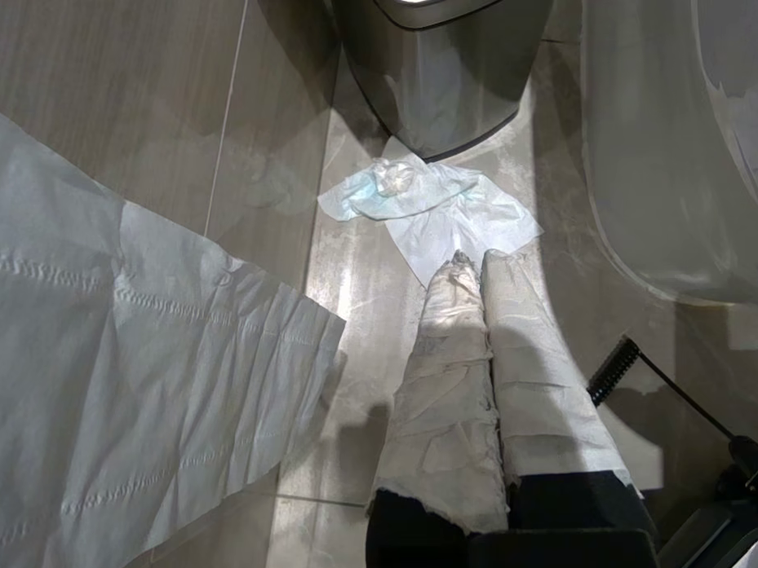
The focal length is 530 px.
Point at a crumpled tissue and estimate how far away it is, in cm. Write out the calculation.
Position in the image: (427, 203)
Endpoints: (400, 254), (464, 168)
Size in pixels = √((464 − 400)² + (254 − 168)²) = 107 px
True size ≈ 13.5 cm
Distance = focal length × true size ÷ size in pixels = 530 × 13.5 ÷ 107 = 66.9 cm
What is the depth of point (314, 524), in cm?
60.2
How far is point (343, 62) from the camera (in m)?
0.710
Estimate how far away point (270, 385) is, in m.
0.260
